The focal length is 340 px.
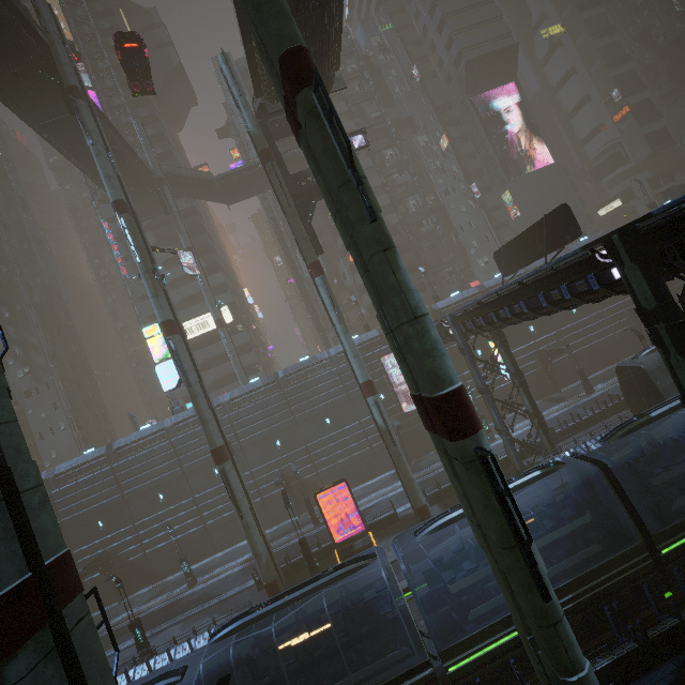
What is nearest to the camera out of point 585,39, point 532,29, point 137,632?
point 137,632

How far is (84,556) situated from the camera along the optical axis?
3244 cm

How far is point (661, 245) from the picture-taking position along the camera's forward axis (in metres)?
9.94

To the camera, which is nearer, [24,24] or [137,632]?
[137,632]

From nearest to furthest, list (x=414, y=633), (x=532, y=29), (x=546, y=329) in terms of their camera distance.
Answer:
(x=414, y=633)
(x=546, y=329)
(x=532, y=29)

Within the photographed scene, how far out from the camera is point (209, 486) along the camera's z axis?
34000mm

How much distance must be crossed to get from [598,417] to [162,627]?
3543 cm

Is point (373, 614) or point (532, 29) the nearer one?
point (373, 614)

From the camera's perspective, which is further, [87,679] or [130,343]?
[130,343]

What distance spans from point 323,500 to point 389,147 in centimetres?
4835

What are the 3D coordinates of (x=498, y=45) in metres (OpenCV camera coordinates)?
(22.99, -43.85, 50.56)

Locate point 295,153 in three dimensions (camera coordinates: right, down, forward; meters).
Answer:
(-5.83, -23.67, 42.91)

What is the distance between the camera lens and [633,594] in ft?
38.2

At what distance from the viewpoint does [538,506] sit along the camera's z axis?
20.7m

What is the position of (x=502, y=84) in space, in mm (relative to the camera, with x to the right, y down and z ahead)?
(24819, -40093, 53125)

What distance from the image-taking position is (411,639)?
10.9 meters

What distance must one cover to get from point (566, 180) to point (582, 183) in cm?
2541

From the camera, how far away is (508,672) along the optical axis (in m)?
11.2

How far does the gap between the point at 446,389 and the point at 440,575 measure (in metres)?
8.07

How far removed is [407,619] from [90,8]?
265 ft

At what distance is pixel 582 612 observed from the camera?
11438mm

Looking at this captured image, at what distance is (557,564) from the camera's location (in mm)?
11750

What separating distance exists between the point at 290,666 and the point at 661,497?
50.9 ft
